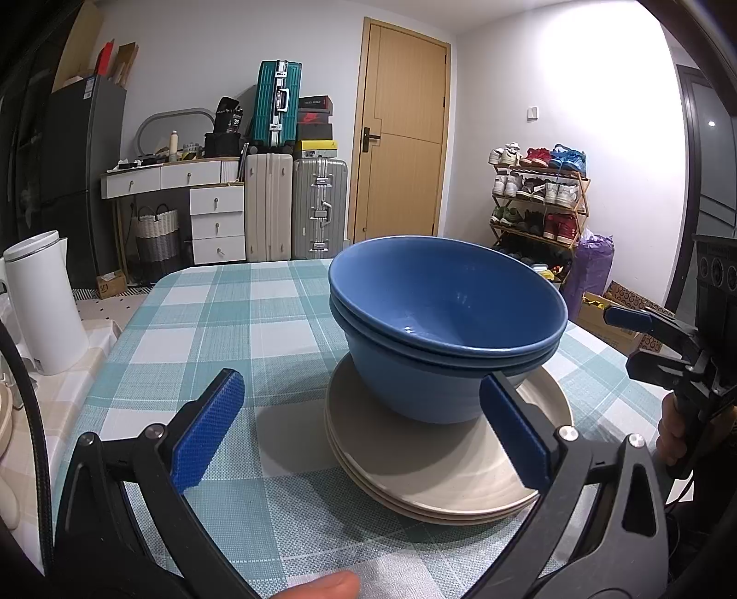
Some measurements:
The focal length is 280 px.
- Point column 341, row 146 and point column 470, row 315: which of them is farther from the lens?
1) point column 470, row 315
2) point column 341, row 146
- 2
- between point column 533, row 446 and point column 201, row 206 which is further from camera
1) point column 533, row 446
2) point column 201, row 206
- 2
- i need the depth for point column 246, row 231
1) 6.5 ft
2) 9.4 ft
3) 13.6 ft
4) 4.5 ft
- 1
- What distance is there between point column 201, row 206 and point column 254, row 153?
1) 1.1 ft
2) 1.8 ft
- 2
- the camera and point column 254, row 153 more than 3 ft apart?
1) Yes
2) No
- 1
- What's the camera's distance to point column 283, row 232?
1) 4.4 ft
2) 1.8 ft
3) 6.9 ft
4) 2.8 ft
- 3
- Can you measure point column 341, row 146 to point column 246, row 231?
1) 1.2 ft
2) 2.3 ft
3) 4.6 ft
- 3
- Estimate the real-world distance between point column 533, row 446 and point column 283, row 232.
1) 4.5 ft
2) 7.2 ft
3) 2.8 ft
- 2
